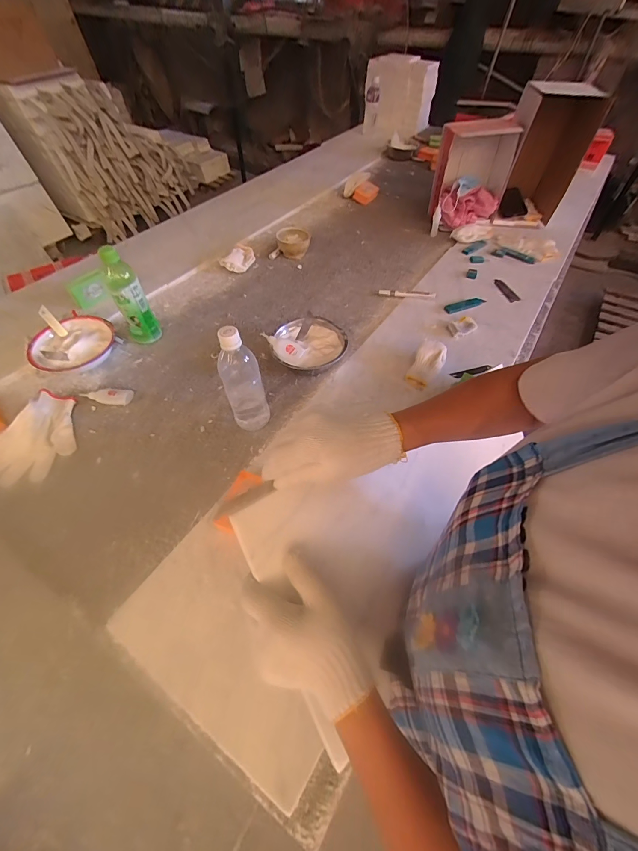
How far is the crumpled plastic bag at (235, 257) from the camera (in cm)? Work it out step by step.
Edges: (227, 270), (252, 249)
True size ~ 9.6 cm
Size in the image = sqrt((252 - 227)**2 + (270 - 249)**2) = 33 px
Focal length ~ 340 px
Depth = focal length * true size / size in the image = 340 * 9.6 / 33 = 98.9 cm
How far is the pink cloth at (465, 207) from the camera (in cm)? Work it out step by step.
Edges: (439, 204), (498, 204)
True size ~ 19.7 cm
Size in the image = 498 - 439 = 59 px
Depth = focal length * true size / size in the image = 340 * 19.7 / 59 = 113.5 cm
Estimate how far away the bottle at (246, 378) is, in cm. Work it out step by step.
Edges: (224, 326), (258, 429)
True size ~ 18.4 cm
Size in the image = sqrt((258 - 224)**2 + (429 - 326)**2) = 108 px
Depth = focal length * true size / size in the image = 340 * 18.4 / 108 = 57.9 cm
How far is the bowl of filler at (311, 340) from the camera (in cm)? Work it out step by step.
Edges: (270, 343), (348, 343)
True size ~ 17.1 cm
Size in the image = 348 - 270 = 78 px
Depth = focal length * true size / size in the image = 340 * 17.1 / 78 = 74.5 cm
